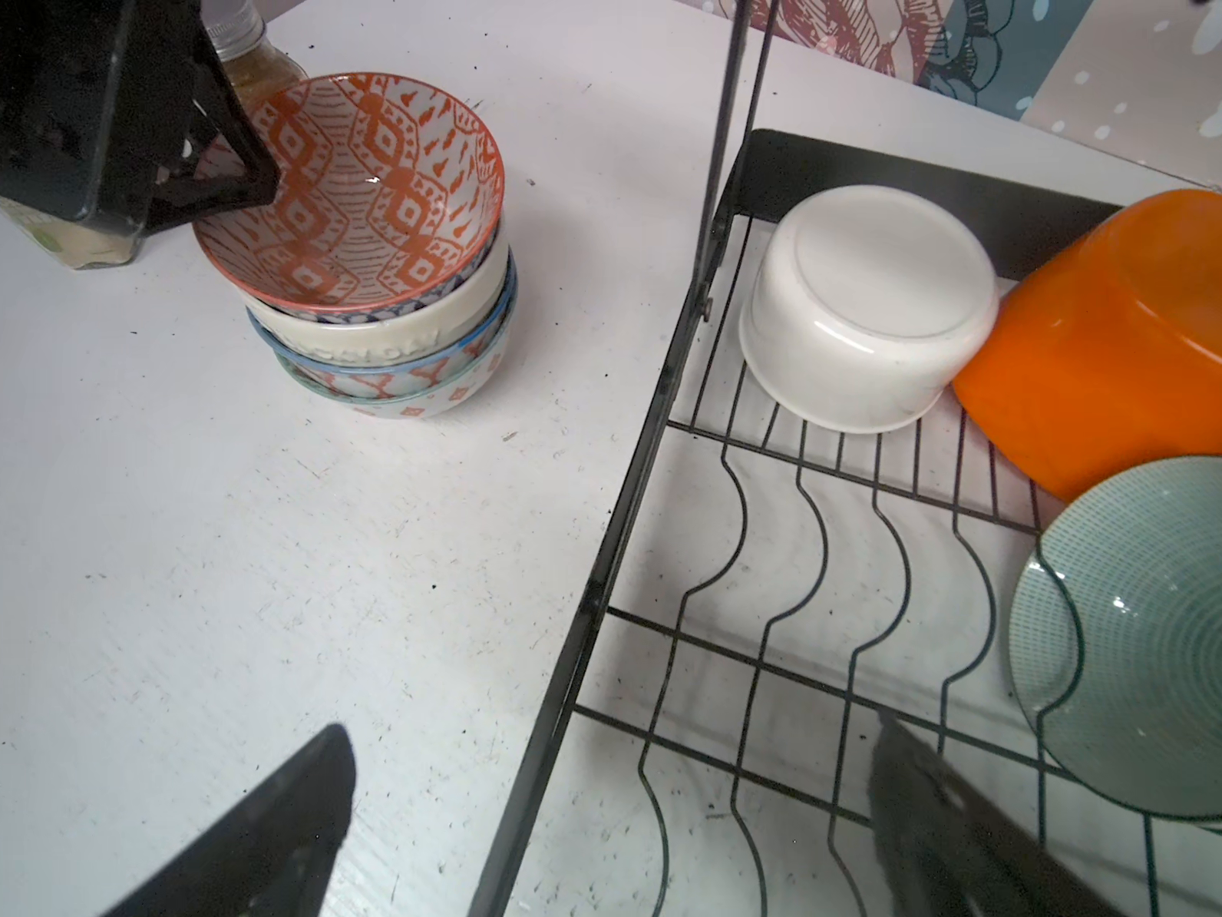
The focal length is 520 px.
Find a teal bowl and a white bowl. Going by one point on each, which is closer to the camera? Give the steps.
Teal bowl: pixel (1197, 637), depth: about 18.0 cm
White bowl: pixel (869, 304), depth: about 21.9 cm
Depths: 18.0 < 21.9
Closer to the camera: teal bowl
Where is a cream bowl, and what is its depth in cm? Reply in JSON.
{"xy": [391, 326], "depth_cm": 19.2}
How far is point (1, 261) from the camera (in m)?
0.339
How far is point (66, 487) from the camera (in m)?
0.269
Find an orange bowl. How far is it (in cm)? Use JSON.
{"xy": [1156, 334], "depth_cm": 18.6}
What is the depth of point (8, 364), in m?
0.303
